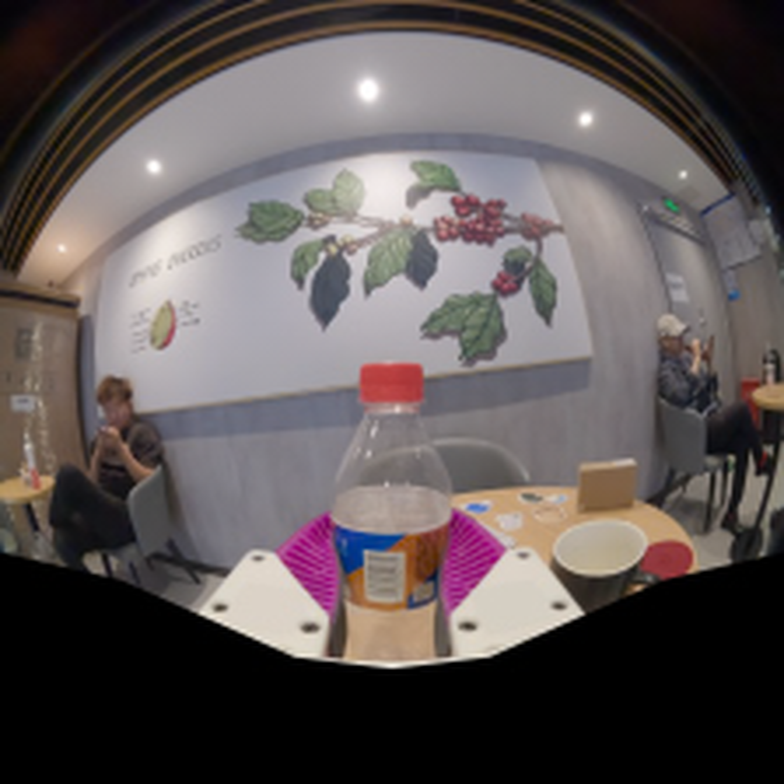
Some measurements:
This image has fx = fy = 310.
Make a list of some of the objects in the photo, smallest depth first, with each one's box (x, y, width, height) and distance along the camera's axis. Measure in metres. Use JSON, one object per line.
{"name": "brown cardboard box", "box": [578, 458, 59, 53], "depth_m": 0.380}
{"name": "sticker", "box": [497, 514, 25, 18], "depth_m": 0.433}
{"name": "gray chair", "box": [434, 438, 98, 56], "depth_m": 1.128}
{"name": "coffee plant wall poster", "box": [238, 154, 326, 214], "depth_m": 1.291}

